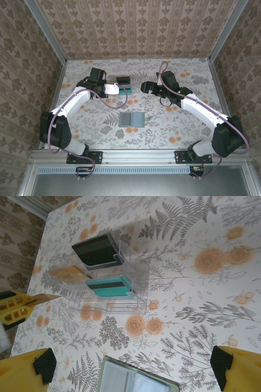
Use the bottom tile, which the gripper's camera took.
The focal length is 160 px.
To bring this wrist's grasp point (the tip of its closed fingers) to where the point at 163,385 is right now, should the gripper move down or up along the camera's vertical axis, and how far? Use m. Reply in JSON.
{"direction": "down", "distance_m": 0.107}

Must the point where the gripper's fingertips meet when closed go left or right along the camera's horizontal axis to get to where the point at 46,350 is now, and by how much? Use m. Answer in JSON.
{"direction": "left", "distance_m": 0.048}

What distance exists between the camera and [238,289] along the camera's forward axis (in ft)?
0.744

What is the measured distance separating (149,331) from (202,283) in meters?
0.123

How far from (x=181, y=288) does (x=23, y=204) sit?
72.2cm

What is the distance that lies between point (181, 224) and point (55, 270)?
27.2cm

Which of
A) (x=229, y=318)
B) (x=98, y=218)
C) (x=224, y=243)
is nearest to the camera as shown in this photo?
(x=229, y=318)

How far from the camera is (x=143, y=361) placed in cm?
28.2

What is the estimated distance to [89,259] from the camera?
0.935 feet

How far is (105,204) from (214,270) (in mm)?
360

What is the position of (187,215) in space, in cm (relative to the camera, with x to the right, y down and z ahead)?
(10.5, -14.8, 29.9)

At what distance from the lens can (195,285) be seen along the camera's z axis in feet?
0.859

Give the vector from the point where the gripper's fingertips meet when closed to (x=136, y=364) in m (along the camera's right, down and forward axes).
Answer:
(0.008, 0.093, 0.195)

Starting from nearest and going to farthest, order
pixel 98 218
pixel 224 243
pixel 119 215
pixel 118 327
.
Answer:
pixel 224 243, pixel 118 327, pixel 119 215, pixel 98 218

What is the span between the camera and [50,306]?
19.20 inches

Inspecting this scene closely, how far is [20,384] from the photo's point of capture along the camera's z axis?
0.215ft

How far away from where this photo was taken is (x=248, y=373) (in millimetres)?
66

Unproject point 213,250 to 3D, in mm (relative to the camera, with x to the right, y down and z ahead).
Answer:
(134, -71, 258)

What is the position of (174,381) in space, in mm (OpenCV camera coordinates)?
(68, 136, 246)

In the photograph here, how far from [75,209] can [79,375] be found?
1.680 feet

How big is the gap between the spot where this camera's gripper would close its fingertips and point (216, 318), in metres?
0.188

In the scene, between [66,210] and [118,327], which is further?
[66,210]

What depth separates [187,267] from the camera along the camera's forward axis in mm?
276

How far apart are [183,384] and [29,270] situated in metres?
0.708

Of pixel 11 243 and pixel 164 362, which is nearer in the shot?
pixel 164 362

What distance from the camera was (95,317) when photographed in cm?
37.1

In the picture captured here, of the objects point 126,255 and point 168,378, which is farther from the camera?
point 126,255
